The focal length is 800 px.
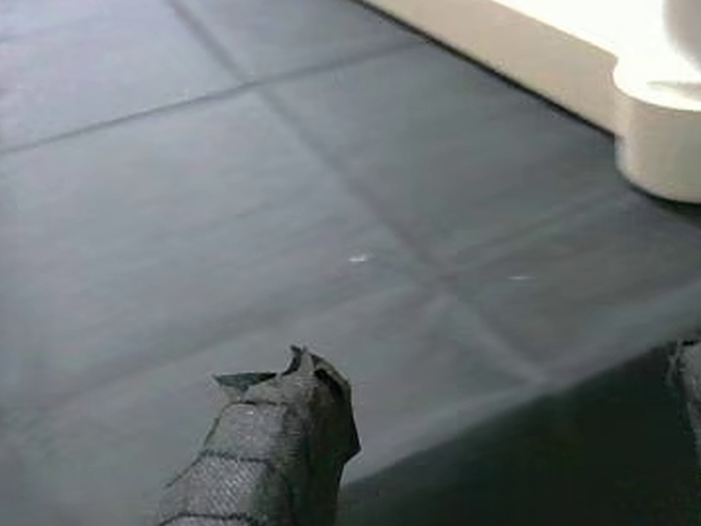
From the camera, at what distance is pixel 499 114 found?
0.330 metres

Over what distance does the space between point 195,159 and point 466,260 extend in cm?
14.6

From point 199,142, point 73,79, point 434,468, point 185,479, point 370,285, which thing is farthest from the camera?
point 73,79

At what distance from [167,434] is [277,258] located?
7.8cm

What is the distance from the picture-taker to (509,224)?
252 millimetres

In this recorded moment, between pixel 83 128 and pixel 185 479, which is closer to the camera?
pixel 185 479

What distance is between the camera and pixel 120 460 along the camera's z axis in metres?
0.196

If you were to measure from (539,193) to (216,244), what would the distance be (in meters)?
0.110

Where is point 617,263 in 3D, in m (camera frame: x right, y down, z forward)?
(0.078, 0.000, 0.224)

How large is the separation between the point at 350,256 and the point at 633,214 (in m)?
0.091

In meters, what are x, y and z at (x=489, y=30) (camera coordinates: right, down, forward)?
(0.067, -0.110, 0.378)

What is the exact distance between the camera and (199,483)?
0.075 metres

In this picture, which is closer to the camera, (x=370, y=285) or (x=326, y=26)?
(x=370, y=285)

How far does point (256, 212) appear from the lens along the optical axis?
0.953 ft

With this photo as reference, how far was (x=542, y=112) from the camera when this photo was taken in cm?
32.6

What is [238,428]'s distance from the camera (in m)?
0.083

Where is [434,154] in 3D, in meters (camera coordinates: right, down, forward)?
(0.033, -0.041, 0.306)

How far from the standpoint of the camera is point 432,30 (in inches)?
16.93

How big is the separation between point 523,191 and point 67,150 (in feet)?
0.689

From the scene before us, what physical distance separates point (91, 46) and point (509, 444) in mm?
408

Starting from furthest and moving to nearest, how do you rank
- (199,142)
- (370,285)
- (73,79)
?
(73,79) → (199,142) → (370,285)

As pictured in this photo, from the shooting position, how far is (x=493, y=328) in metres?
0.210

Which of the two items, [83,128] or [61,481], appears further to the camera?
[83,128]
